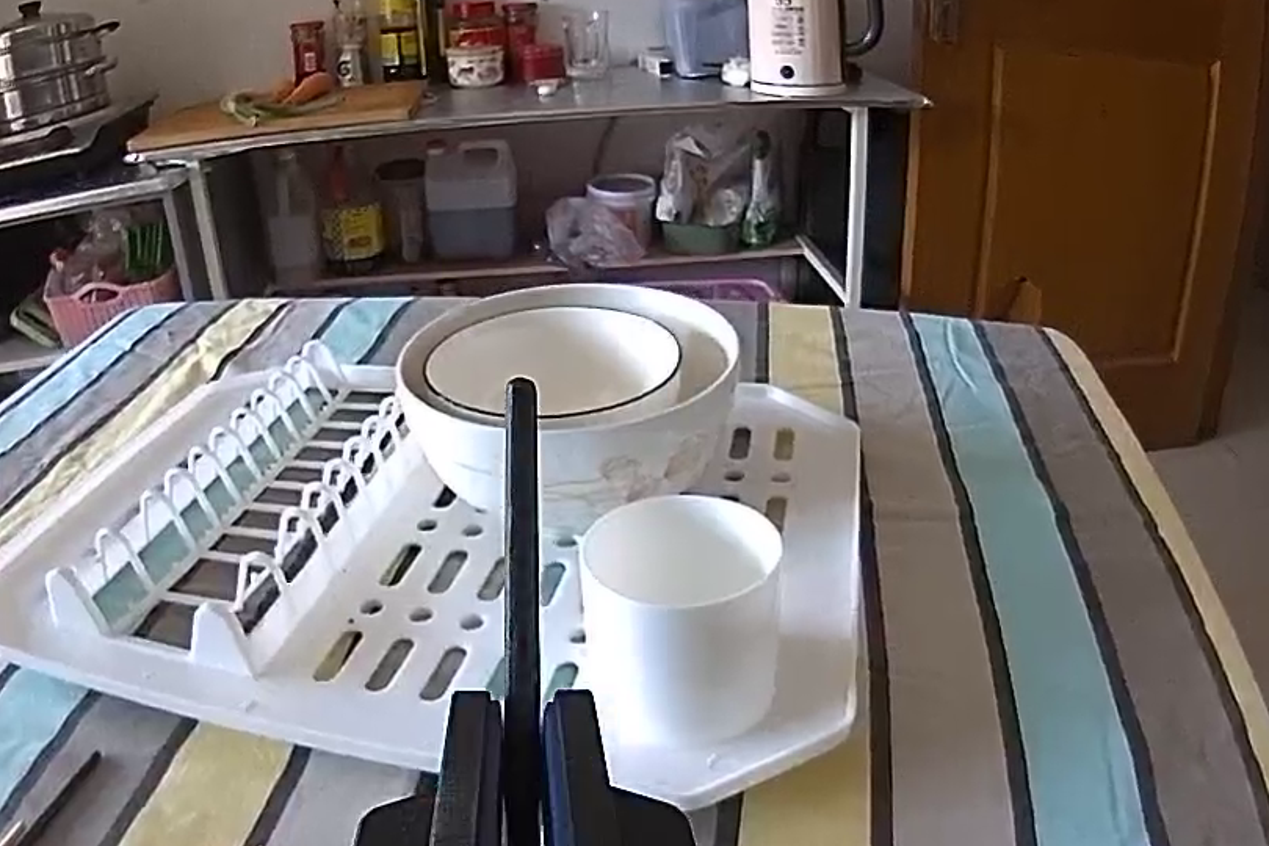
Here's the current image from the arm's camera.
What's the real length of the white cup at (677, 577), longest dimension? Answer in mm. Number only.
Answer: 89
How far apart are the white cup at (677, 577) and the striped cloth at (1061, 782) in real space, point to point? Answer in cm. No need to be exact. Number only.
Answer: 16
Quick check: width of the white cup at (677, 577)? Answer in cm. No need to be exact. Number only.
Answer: 6
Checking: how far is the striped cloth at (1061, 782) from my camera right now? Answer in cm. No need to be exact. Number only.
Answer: 29
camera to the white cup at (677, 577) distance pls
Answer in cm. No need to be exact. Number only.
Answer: 33
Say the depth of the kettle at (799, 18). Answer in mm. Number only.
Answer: 1224
